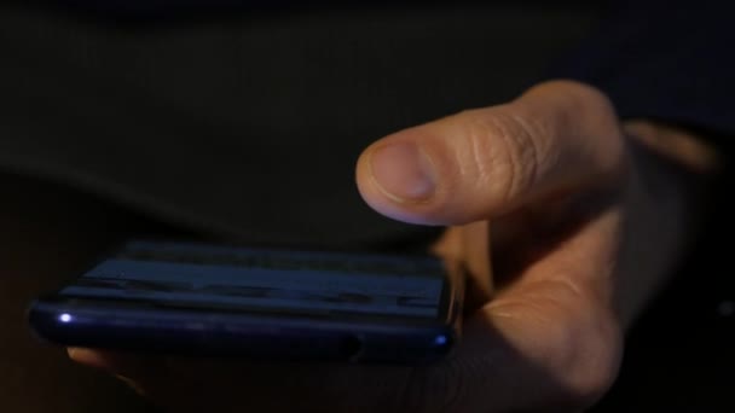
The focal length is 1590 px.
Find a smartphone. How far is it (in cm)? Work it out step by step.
Position in the image: (256, 306)
Endpoints: (35, 302), (459, 306)
Apparent span = √((459 - 35)² + (306 - 302)²) = 424 px
Real span ≈ 7.4 cm
Distance from the camera = focal length · real span / apparent span = 1590 · 7.4 / 424 = 27.8 cm
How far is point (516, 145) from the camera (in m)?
0.322
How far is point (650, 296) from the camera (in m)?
0.400
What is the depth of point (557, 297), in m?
0.340
